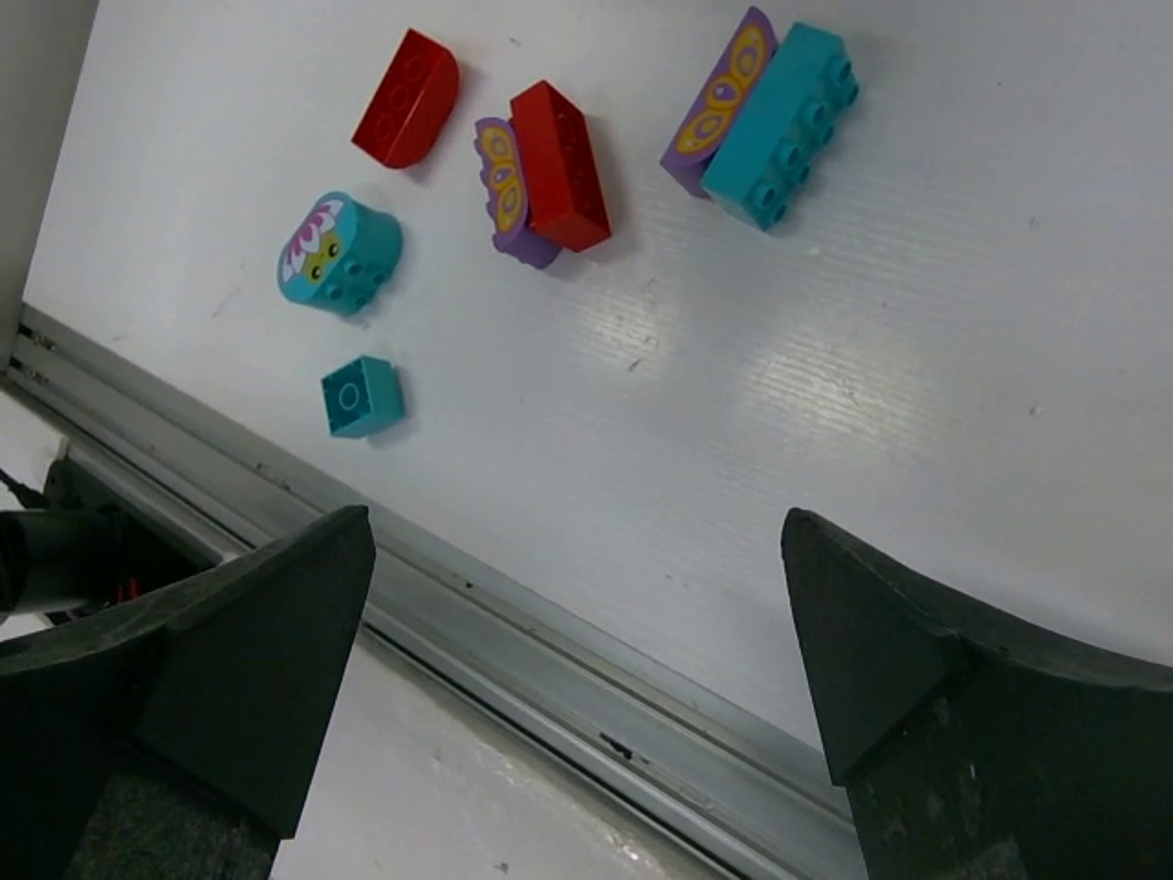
Taking horizontal pixel position as a number rising toward the right, does the small teal brick seen at column 809, row 87 score lower than the lego seen at column 413, row 101? no
If I exchange the positions of the purple brick seen at column 503, row 175 and the small teal brick seen at column 809, row 87, which way does the purple brick seen at column 503, row 175 travel in this photo, right or left? right
